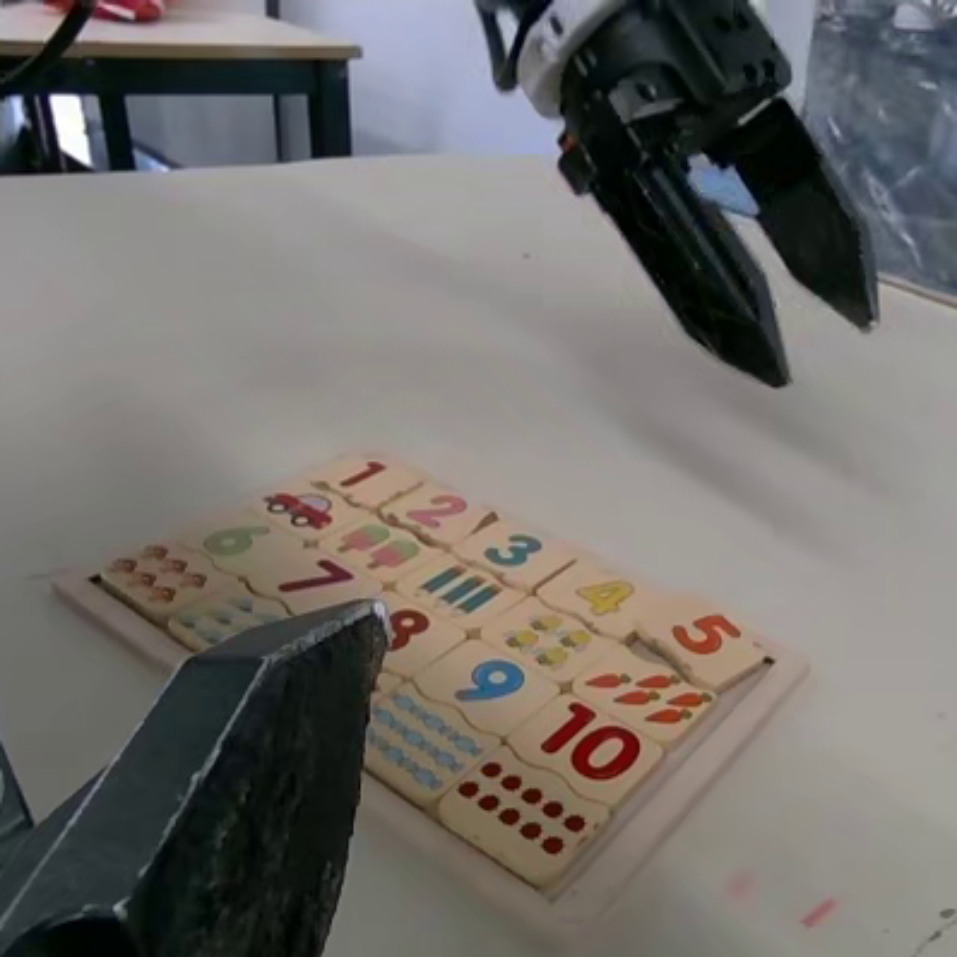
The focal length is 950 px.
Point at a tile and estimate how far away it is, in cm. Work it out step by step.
Position in the image: (515, 811)
Edges: (465, 777), (579, 853)
Size in pixels = sqrt((579 - 465)^2 + (853 - 777)^2) = 137 px
Actual size ≈ 3.6 cm
Distance = focal length * actual size / size in pixels = 950 * 3.6 / 137 = 25.0 cm
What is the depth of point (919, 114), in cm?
58.6
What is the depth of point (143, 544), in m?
0.314
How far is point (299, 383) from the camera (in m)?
0.423
